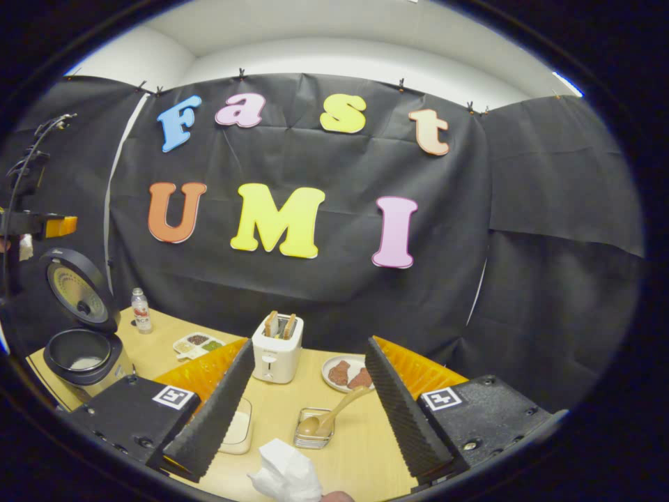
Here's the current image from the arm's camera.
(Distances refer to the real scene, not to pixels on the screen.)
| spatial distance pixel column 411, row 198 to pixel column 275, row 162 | 23.3 inches. |
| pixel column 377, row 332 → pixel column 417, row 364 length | 34.7 inches. |
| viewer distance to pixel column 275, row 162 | 34.6 inches. |
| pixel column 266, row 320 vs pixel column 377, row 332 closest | Pixel column 266, row 320. |
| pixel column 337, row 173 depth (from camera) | 35.2 inches. |
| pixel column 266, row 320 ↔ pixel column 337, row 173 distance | 27.1 inches. |
